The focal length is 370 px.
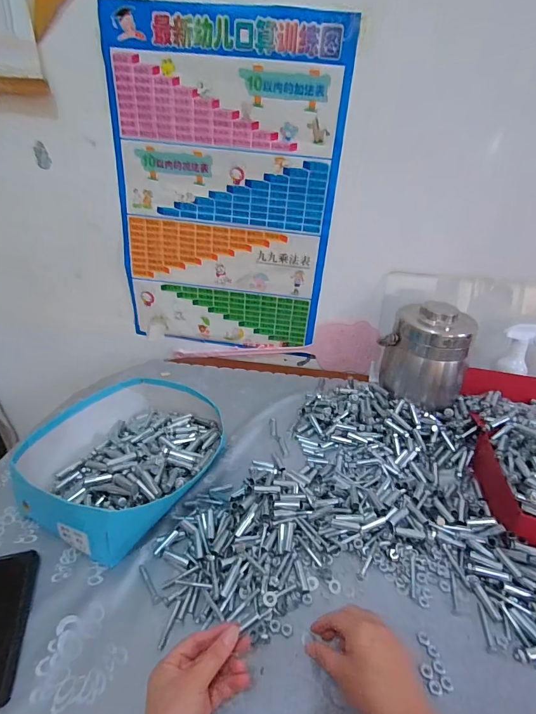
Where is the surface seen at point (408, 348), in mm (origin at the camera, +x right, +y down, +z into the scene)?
(270, -16, 711)

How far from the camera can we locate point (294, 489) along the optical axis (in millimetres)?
562

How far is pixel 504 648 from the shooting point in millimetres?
416

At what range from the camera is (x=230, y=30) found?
668 mm

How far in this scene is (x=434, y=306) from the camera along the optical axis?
0.705m

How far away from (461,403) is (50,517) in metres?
0.737

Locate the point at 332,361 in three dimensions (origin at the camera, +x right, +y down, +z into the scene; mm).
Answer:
(165, 13, 949)

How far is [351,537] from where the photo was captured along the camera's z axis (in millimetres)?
515

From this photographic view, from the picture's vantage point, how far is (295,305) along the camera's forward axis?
2.939 ft

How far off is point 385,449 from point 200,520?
36.3 cm

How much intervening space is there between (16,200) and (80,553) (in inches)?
32.04

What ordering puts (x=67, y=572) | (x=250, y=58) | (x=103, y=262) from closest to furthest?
(x=67, y=572) → (x=250, y=58) → (x=103, y=262)

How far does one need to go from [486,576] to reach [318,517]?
228 mm

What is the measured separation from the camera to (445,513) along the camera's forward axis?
1.774 feet

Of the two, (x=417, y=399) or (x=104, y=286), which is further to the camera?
(x=104, y=286)

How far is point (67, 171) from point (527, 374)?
1090 millimetres

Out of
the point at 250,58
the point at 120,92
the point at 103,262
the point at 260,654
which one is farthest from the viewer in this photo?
the point at 103,262

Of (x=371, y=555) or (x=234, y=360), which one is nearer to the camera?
(x=371, y=555)

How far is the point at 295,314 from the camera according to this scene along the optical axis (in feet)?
2.976

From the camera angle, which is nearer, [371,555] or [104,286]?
[371,555]

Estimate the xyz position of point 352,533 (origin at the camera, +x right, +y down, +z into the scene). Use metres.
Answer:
(0.121, 0.251, 0.517)

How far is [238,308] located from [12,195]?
1.901 ft

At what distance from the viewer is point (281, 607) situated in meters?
0.445
